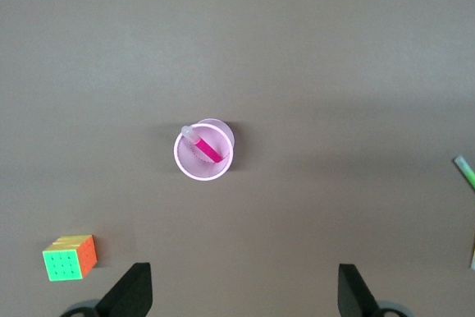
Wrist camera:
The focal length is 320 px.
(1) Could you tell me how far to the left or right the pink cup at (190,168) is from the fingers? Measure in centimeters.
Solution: Left: 11.2 cm.
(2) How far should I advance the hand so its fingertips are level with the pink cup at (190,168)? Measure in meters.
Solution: Approximately 0.360 m.
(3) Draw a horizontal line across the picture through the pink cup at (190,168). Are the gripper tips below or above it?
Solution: Below.
